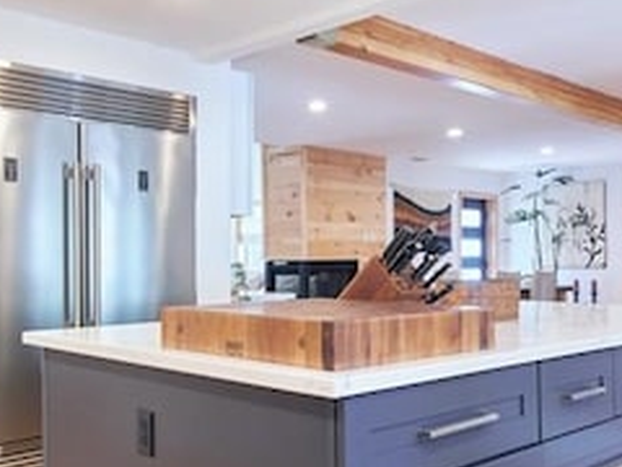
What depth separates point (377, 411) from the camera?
150cm

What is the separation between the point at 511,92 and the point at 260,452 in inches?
146

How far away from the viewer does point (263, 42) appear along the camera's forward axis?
3815 mm

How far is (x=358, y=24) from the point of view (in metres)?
3.79

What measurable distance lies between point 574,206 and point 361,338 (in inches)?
381

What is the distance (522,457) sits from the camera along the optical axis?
1879 millimetres

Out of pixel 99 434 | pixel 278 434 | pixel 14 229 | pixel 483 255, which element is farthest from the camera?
pixel 483 255

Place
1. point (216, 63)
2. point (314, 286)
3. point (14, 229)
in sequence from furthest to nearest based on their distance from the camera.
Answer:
point (314, 286) → point (216, 63) → point (14, 229)

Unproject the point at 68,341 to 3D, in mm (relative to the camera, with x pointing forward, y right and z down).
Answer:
(2015, -641, 285)

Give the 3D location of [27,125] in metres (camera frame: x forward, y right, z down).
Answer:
(3.38, -1.25, -0.47)

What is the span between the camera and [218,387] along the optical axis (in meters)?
1.65

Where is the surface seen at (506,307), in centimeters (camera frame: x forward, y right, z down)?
(270, 65, 25)

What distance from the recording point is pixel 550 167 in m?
10.5

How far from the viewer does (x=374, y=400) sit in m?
1.50

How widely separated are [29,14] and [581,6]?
2.50 metres

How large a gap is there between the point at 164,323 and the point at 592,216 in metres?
9.47

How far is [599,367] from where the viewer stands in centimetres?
220

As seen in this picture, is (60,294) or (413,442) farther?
(60,294)

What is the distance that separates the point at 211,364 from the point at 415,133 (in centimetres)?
582

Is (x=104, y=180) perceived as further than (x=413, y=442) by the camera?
Yes

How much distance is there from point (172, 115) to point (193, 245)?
26.4 inches

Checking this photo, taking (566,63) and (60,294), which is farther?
(566,63)

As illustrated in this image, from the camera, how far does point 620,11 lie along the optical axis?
12.6ft
